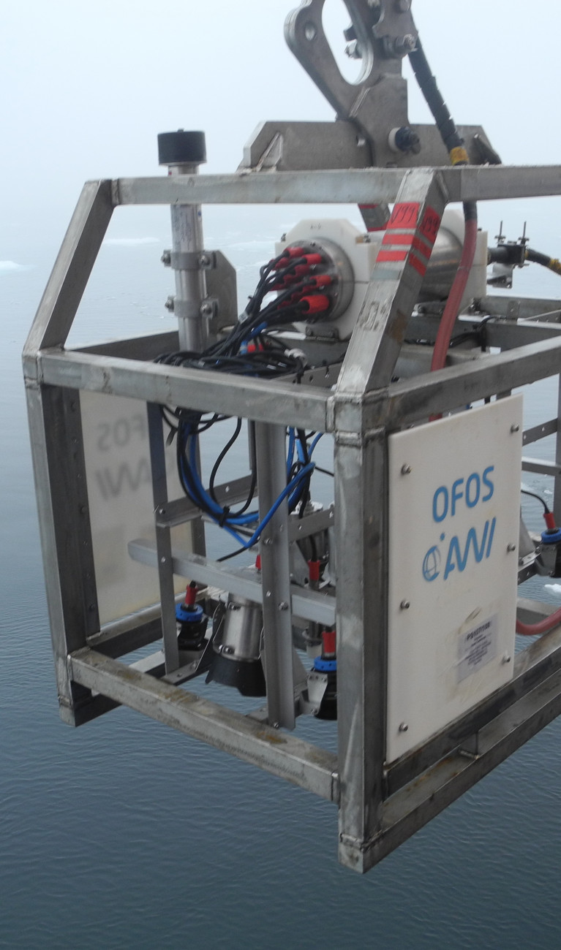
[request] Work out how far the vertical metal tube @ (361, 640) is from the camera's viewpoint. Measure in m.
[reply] Around 2.61 m.
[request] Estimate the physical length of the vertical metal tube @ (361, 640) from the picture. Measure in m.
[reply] Around 0.74 m.
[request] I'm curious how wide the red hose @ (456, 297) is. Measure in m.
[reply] Around 0.02 m.
